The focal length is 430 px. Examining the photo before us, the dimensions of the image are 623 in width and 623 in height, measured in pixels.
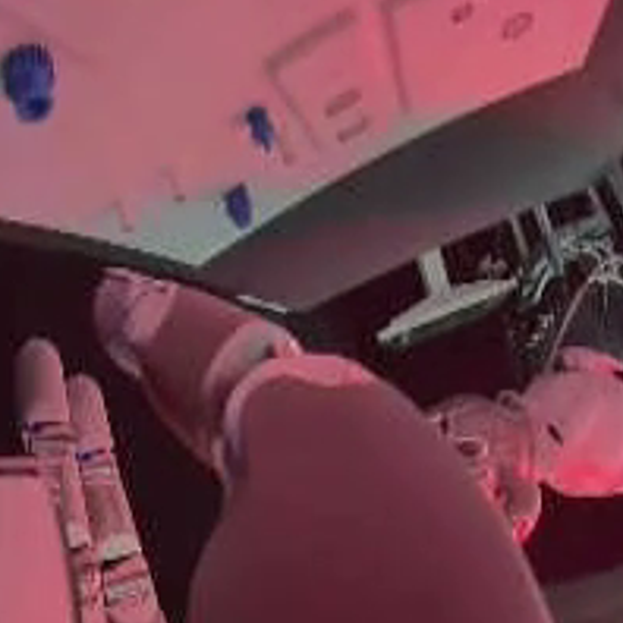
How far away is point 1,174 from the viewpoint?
0.185 metres

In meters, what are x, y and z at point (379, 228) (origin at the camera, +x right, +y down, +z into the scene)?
(0.086, -0.086, 0.552)

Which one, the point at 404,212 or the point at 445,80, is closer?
the point at 445,80

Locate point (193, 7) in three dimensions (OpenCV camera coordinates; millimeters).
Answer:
(-42, -106, 168)

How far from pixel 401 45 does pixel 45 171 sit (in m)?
0.204

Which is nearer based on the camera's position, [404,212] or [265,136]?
[265,136]

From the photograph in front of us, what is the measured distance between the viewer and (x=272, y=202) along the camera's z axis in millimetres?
378

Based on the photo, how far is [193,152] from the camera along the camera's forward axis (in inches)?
10.48

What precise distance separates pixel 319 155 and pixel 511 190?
365mm

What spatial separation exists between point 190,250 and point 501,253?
158.5cm

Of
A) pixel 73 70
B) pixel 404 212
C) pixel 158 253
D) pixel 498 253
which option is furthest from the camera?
pixel 498 253

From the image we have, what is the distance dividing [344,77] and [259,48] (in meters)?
0.058

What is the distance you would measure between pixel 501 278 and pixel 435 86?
1.533 m

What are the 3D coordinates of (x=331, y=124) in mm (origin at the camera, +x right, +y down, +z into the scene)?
(17, -103, 294)

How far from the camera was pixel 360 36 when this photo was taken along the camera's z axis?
0.738 ft

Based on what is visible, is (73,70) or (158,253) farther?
(158,253)

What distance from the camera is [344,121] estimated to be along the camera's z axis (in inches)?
11.60

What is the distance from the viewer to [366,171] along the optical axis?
39.4 centimetres

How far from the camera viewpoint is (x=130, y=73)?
0.606 ft

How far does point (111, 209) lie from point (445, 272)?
5.281 ft

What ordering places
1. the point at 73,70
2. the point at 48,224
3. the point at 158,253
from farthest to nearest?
the point at 158,253, the point at 48,224, the point at 73,70

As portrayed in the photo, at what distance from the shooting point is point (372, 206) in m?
0.478

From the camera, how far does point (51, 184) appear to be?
217 mm
